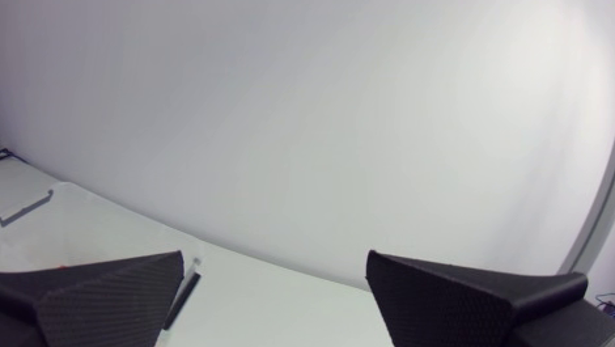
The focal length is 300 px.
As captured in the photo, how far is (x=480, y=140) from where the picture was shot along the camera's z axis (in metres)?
0.593

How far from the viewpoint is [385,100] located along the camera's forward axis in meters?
0.577

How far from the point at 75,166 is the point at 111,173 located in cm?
14.4

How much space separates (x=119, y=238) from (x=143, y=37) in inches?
17.55

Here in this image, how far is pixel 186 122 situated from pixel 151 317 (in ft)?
1.959

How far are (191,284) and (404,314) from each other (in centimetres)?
30.9

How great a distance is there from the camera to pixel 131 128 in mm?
609

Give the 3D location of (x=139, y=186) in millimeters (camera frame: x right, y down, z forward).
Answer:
(-414, 30, 653)

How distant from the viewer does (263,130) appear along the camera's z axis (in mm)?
604

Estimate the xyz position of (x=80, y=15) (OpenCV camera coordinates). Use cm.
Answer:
(-56.3, -41.7, 51.2)

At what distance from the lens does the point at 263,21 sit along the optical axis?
0.535m

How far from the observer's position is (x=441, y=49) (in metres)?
0.539

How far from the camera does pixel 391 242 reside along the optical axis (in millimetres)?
674

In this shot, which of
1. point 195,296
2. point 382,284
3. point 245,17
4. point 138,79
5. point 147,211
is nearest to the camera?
point 382,284

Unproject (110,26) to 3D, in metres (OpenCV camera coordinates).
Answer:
(-0.455, -0.357, 0.529)

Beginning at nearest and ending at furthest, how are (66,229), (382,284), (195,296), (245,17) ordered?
(382,284) → (66,229) → (195,296) → (245,17)

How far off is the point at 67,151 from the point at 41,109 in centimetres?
16.9

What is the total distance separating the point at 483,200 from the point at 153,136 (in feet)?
2.611

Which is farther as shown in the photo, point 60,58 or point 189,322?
point 60,58

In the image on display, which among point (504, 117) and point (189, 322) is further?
point (504, 117)

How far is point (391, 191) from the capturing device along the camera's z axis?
63.6 centimetres

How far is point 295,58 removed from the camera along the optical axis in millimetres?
558

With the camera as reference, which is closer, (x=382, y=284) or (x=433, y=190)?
(x=382, y=284)
